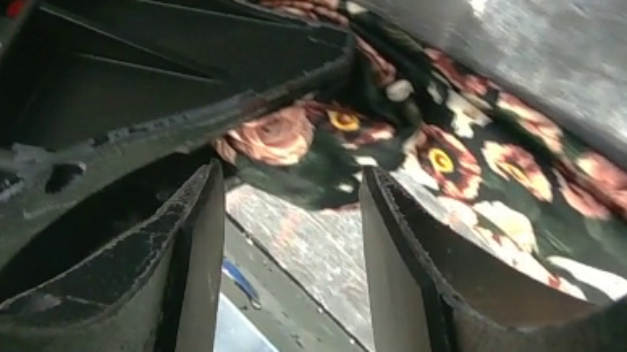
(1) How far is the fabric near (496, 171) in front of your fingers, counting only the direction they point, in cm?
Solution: Approximately 0.6 cm.
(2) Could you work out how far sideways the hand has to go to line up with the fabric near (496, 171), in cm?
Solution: 5.1 cm right, roughly.
